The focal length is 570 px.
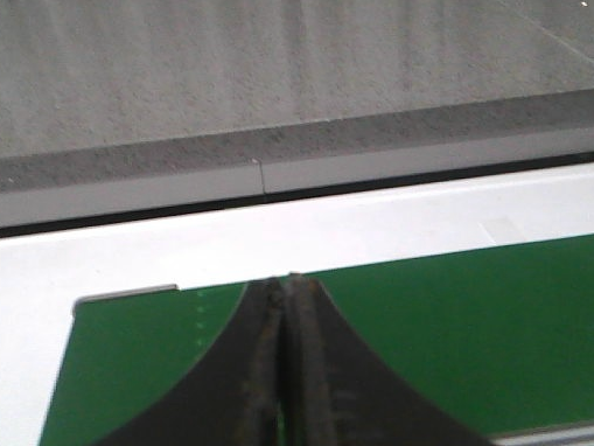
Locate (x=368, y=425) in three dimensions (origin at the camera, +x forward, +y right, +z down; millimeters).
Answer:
(67, 8, 23)

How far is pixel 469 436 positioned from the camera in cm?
6.5

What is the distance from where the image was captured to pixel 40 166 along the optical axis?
22.74 inches

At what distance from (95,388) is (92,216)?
11.81 inches

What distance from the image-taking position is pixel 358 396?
0.241 feet

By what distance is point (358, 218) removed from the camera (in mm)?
605

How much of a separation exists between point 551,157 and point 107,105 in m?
0.504

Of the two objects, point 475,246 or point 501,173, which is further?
point 501,173

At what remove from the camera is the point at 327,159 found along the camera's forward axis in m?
0.618

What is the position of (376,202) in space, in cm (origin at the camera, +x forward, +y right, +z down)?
(62.6, 8.6, -2.2)

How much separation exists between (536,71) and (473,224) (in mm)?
199

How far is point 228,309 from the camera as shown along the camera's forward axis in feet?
1.360

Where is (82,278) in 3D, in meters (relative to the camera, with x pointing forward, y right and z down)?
(0.559, -0.209, 0.054)

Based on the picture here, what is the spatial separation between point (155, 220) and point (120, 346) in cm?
25.2

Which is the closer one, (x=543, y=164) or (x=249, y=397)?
(x=249, y=397)

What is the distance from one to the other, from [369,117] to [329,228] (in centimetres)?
12.1

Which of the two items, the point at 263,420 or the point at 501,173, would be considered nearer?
the point at 263,420

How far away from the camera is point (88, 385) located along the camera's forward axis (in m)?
0.371

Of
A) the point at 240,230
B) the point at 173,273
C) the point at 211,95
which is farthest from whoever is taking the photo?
the point at 211,95

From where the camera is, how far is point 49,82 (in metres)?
0.720

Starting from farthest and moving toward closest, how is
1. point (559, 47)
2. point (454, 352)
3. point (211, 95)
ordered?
point (559, 47), point (211, 95), point (454, 352)

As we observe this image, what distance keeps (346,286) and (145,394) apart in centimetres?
15.6

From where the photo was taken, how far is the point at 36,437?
42.2cm
